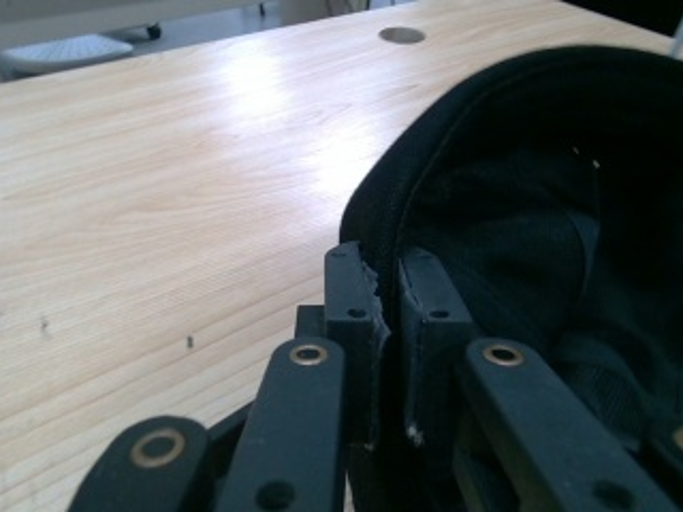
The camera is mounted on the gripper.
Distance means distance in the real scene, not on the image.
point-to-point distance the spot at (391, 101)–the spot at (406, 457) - 338mm
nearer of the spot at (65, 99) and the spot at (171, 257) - The spot at (171, 257)
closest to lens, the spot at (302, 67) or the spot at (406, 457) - The spot at (406, 457)
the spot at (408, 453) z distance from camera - 88mm
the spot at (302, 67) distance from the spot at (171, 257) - 256mm
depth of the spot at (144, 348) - 207mm
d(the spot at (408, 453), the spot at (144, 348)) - 157mm
